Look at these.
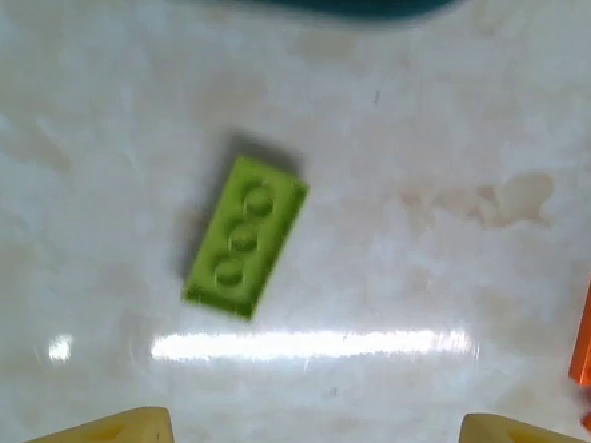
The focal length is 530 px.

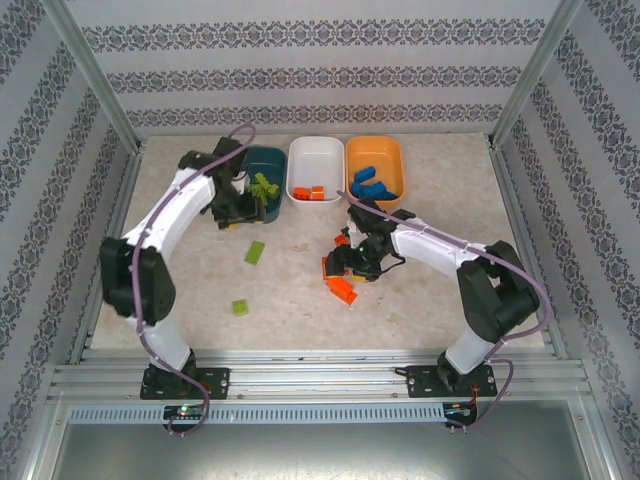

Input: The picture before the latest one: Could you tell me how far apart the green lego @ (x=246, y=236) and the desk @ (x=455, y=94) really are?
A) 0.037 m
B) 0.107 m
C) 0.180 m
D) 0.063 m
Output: B) 0.107 m
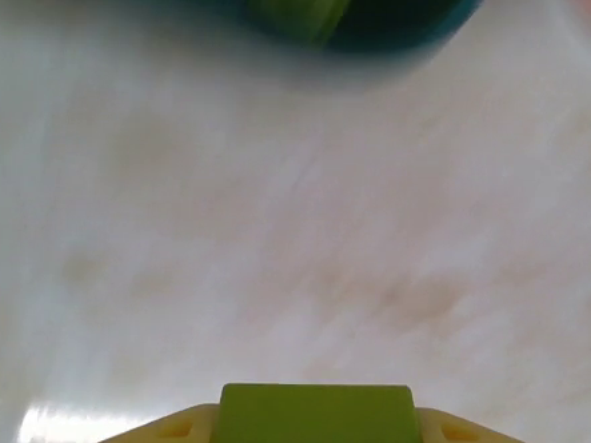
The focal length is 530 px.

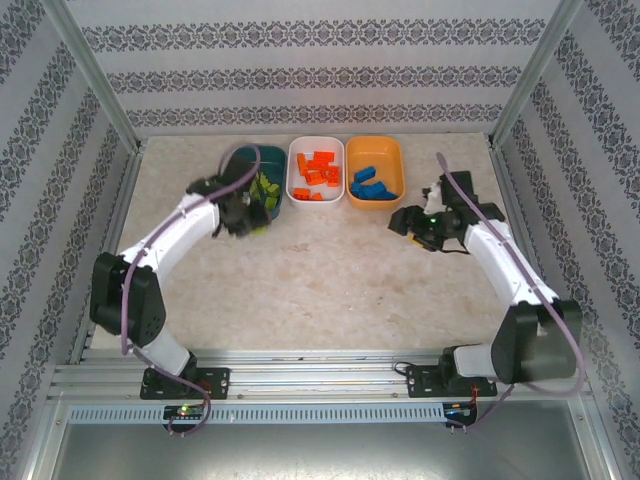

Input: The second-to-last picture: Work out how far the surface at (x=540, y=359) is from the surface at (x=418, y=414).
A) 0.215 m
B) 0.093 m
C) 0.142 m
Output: A) 0.215 m
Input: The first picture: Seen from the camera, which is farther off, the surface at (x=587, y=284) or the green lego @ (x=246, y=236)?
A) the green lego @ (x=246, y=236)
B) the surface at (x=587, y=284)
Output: B) the surface at (x=587, y=284)
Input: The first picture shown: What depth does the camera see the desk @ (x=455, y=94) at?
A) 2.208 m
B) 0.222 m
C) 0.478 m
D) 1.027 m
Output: B) 0.222 m
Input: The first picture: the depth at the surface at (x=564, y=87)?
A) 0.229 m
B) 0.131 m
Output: A) 0.229 m
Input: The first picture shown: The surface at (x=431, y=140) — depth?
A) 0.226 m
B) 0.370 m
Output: A) 0.226 m
